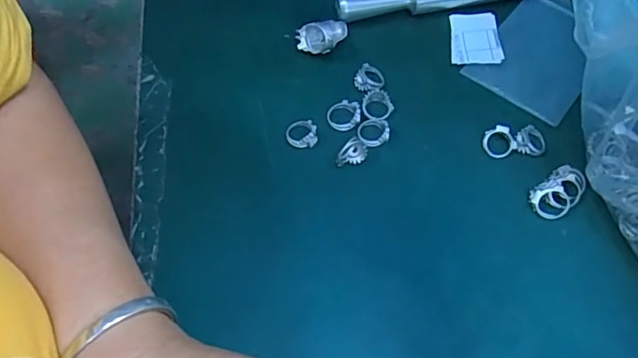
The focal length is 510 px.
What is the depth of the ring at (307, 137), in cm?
35.2
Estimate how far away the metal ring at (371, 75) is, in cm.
37.3
